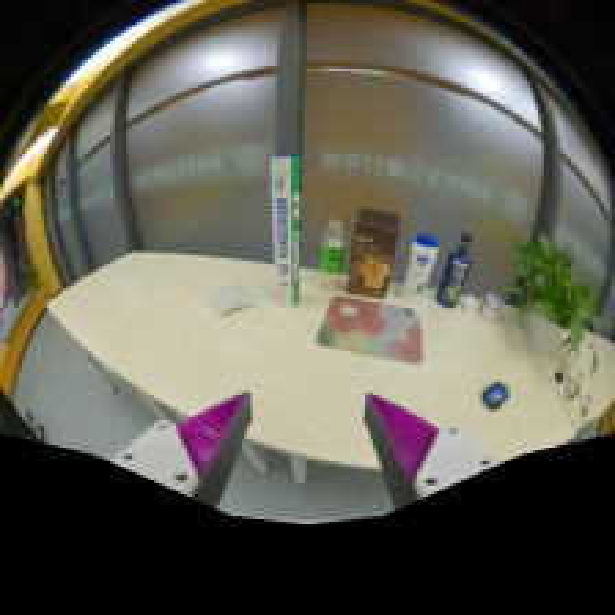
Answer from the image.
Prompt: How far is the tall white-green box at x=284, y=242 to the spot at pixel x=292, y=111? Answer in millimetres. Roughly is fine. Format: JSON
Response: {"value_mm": 450}

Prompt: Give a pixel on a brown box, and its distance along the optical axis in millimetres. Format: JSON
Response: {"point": [374, 253], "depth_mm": 613}

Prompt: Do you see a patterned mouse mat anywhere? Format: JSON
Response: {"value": true}

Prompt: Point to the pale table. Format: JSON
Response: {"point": [193, 330]}

